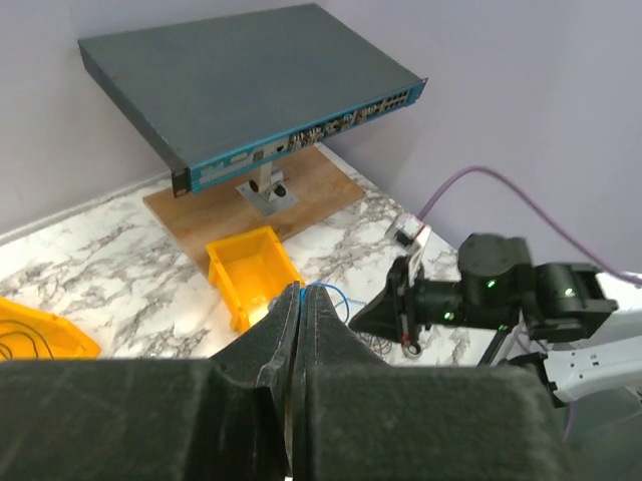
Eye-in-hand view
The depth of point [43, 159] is 60.9cm.
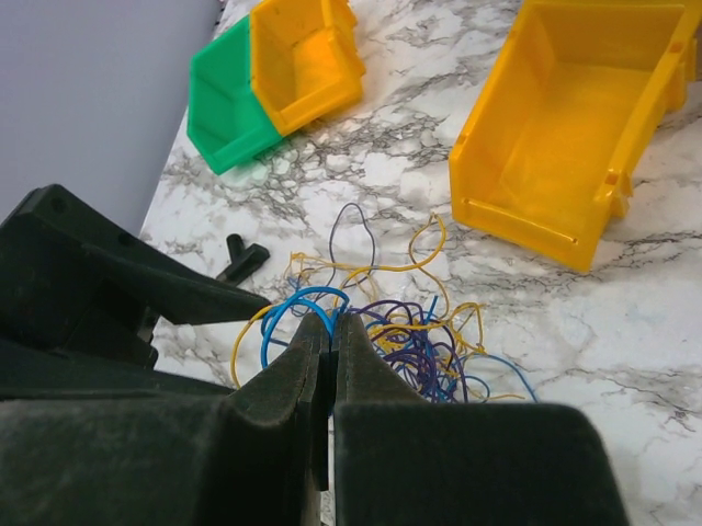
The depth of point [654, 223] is 32.1cm.
